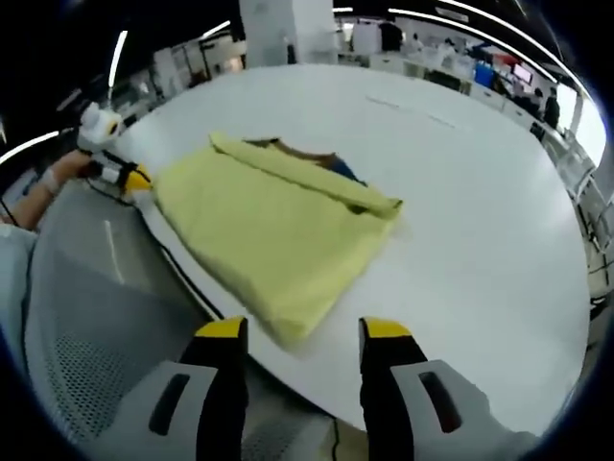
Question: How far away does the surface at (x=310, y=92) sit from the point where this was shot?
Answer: 52.1 cm

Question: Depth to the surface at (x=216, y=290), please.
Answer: 18.1 cm

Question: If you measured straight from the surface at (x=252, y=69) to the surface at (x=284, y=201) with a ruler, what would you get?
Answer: 161.4 cm

